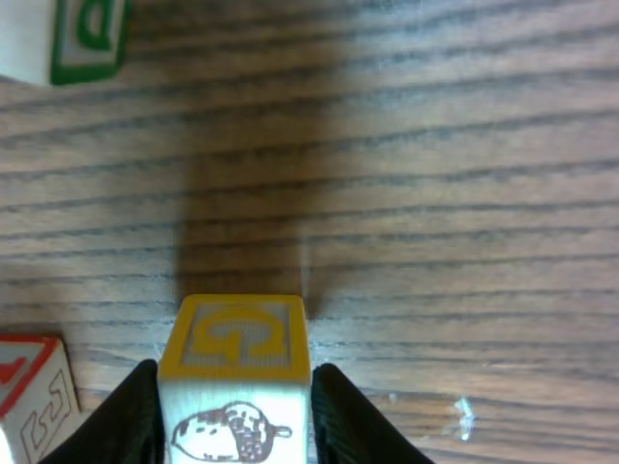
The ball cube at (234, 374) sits 0.7 inches from the gripper's fingertips.
